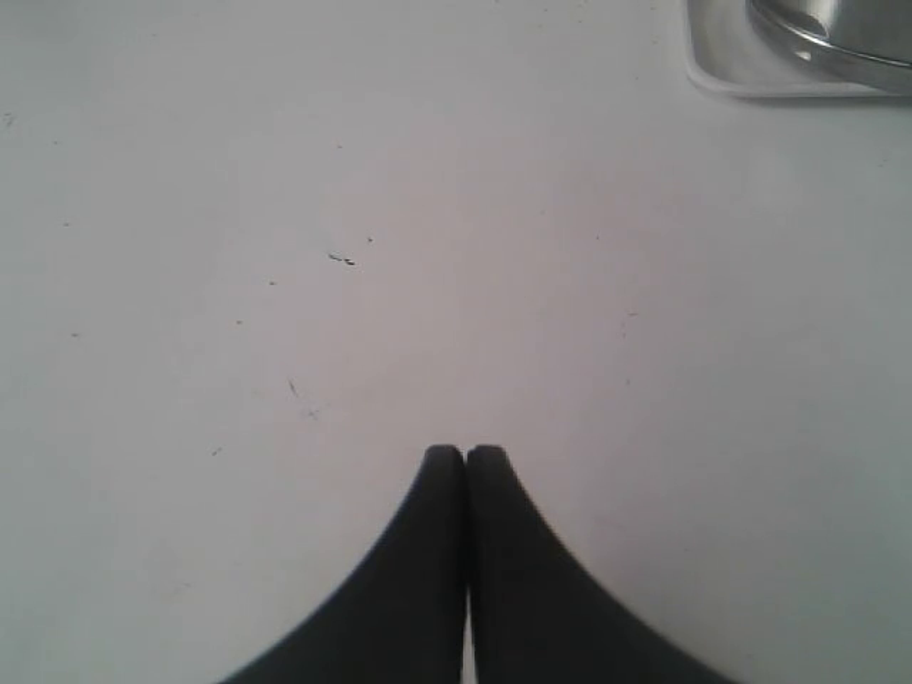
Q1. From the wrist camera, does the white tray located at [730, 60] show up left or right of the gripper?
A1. right

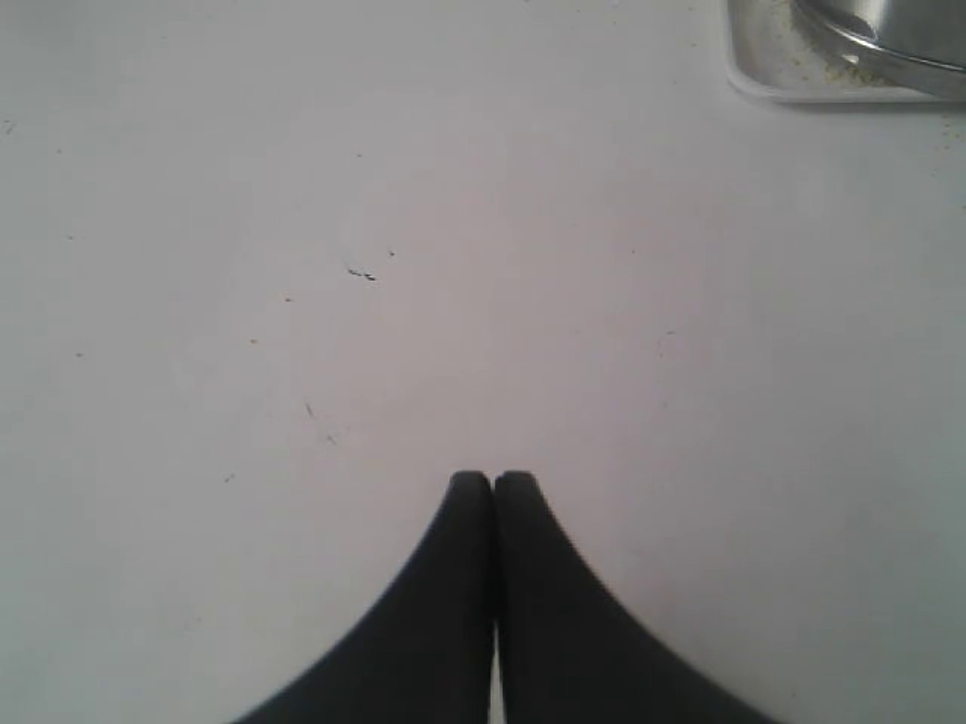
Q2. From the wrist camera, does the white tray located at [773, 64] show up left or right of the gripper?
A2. right

